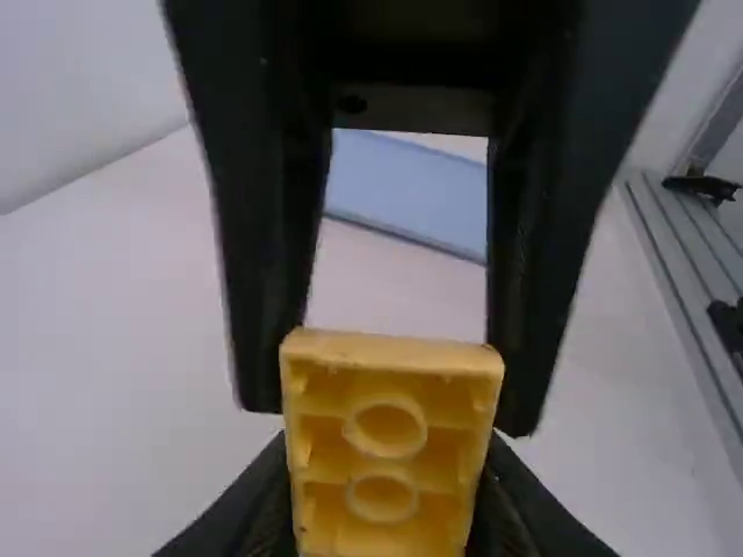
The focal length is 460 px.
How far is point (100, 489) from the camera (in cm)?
25.3
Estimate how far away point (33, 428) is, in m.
0.272
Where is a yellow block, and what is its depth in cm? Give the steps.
Location: (390, 400)
Edges: (286, 442), (489, 442)
Apparent span = 489 - 286 = 203 px
Real span ≈ 3.2 cm
Distance from the camera = focal length · real span / apparent span = 460 · 3.2 / 203 = 7.3 cm
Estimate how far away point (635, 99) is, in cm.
5.7
